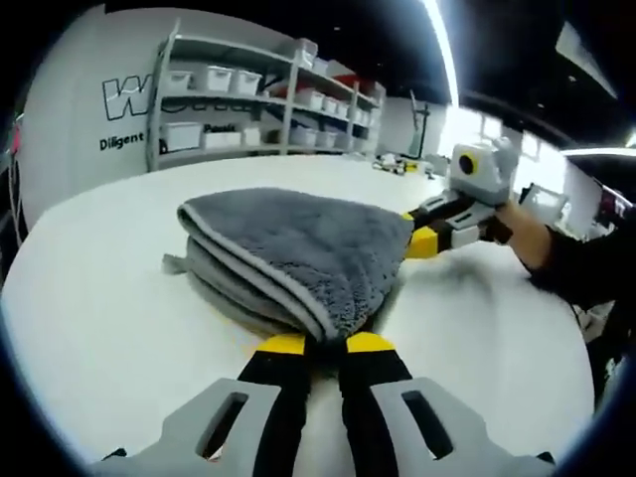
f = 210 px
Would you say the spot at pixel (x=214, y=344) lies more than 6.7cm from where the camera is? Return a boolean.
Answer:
true
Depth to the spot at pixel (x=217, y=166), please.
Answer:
66.8cm
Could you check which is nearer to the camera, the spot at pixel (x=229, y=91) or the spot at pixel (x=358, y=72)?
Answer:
the spot at pixel (x=229, y=91)
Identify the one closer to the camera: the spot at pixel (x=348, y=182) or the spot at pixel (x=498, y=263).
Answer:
the spot at pixel (x=498, y=263)
